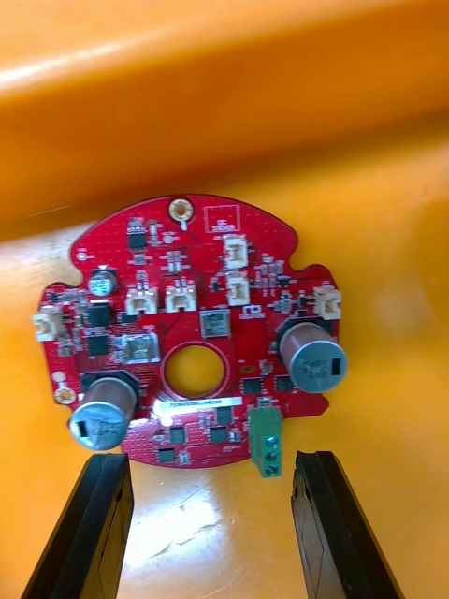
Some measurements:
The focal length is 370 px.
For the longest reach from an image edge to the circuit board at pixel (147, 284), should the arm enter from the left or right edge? right
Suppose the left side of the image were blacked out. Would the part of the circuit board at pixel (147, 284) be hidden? yes
